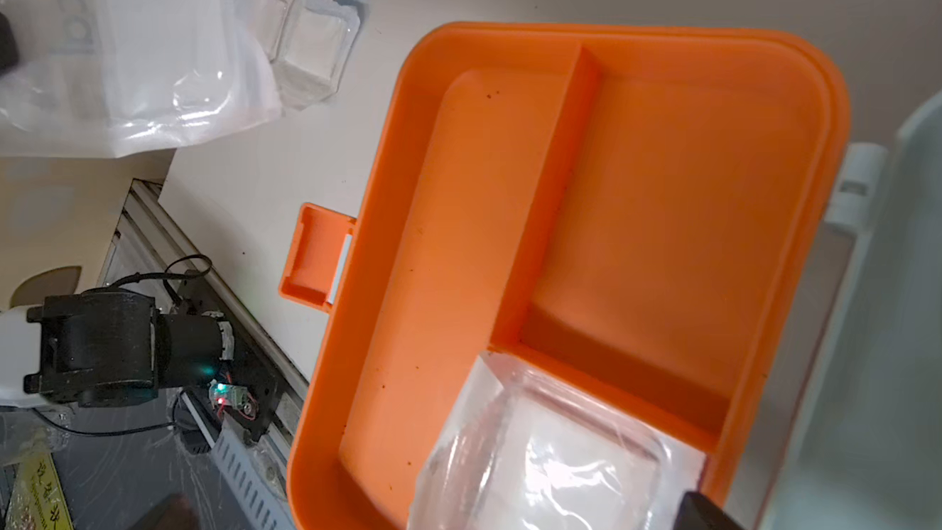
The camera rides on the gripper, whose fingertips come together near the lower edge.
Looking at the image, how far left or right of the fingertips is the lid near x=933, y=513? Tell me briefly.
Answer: 5.3 inches right, approximately.
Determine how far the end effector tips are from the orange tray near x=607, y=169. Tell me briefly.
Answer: 5.2 inches from the fingertips.
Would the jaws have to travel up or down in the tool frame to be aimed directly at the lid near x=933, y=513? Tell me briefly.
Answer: Go down.
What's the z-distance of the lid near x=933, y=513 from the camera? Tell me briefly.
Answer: I'd say 5.0 inches.
